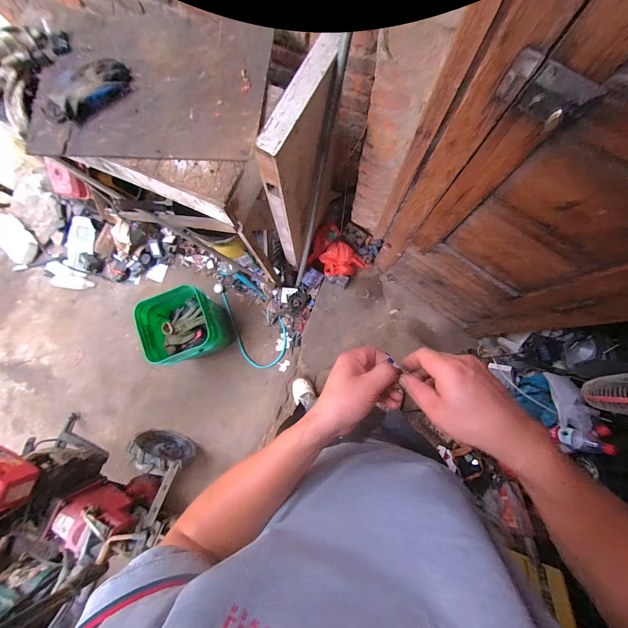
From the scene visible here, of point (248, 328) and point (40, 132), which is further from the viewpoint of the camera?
point (248, 328)

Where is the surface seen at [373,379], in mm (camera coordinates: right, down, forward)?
(66, 74, 301)

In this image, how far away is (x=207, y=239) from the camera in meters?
1.288

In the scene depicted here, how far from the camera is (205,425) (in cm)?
144.1

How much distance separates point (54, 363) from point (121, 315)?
1.571 feet

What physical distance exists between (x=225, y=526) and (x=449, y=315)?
127.6cm

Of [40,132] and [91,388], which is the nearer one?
[40,132]

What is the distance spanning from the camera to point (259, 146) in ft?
1.930

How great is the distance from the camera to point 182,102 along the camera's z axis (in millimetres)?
734

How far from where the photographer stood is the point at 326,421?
0.300 m

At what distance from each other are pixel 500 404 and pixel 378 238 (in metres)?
1.161

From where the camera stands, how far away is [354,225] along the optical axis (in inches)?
55.62

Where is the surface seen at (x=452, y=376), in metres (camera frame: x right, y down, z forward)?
(0.134, 0.061, 0.260)

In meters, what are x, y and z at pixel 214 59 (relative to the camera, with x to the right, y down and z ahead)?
(-0.282, -0.719, 0.759)

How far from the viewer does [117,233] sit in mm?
1435

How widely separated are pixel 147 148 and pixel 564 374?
160.0 centimetres

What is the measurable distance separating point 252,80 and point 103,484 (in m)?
1.513

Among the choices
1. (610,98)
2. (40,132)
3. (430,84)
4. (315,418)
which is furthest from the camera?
(40,132)

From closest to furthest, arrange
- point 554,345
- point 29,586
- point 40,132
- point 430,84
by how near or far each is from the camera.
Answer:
1. point 430,84
2. point 40,132
3. point 554,345
4. point 29,586

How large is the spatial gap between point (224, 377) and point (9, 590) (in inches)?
49.67

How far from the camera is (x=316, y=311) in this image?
1445mm

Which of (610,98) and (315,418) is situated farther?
(610,98)

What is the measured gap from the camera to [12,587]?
119.9 centimetres
